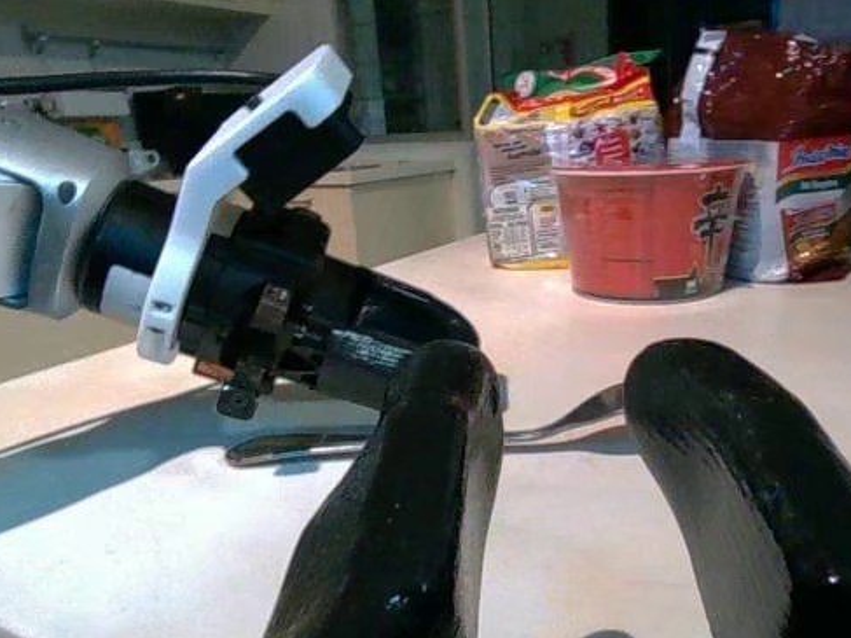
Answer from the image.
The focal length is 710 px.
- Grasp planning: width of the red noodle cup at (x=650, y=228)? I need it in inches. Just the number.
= 4.1
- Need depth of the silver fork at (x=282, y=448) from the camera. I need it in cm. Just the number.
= 25.4
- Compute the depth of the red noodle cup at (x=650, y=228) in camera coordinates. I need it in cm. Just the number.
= 42.9
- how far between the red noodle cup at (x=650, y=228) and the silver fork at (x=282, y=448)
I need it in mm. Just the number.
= 261
